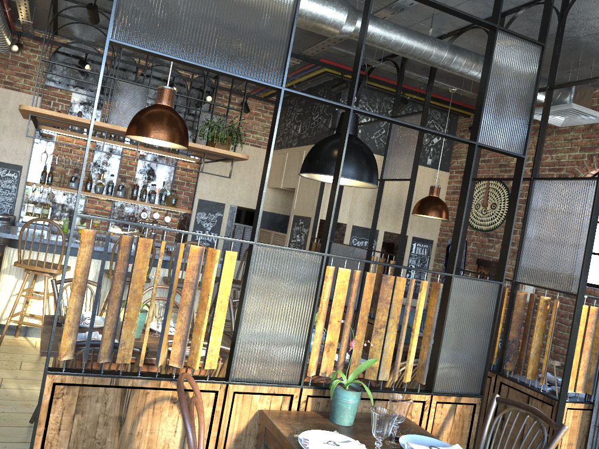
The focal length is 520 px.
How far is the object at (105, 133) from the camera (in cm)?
660.8
